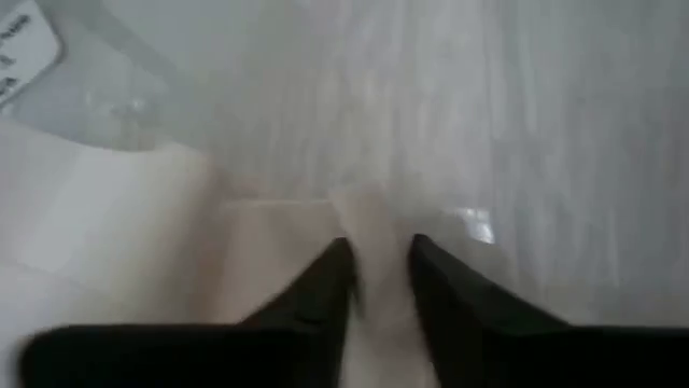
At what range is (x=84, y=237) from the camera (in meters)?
0.134

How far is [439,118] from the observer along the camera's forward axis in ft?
0.397

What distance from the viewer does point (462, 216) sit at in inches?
4.50

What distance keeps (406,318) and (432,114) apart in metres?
0.069

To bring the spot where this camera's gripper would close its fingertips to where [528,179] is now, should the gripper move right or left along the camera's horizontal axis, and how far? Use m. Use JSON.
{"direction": "right", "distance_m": 0.049}

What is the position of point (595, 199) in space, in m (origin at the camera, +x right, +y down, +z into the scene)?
(0.078, 0.001, 0.108)

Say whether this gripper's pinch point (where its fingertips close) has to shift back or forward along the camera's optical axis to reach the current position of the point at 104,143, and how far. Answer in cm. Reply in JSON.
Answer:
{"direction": "forward", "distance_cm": 3.6}

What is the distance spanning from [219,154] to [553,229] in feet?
0.393

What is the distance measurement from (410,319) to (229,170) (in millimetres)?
84

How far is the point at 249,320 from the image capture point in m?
0.060

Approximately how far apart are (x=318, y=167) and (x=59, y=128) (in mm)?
119

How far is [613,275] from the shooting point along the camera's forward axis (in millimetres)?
104

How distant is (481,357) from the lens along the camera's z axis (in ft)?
0.213

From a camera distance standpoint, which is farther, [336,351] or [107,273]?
[107,273]

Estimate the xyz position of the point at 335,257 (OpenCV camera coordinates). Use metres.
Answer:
(-0.003, 0.016, 0.088)

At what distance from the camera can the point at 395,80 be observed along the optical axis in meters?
0.126

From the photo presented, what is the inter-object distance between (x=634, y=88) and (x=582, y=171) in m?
0.032

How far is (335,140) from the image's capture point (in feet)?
0.416

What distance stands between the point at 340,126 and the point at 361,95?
0.014m

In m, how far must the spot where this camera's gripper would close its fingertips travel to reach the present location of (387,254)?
0.008

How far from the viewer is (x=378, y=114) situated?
0.411 ft

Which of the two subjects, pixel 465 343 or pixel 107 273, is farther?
pixel 107 273

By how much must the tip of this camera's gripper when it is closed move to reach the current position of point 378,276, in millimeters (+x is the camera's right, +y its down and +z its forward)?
(0, 8, 6)

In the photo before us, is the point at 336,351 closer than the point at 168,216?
Yes

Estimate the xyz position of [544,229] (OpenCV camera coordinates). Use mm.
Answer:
(63, 11, 109)
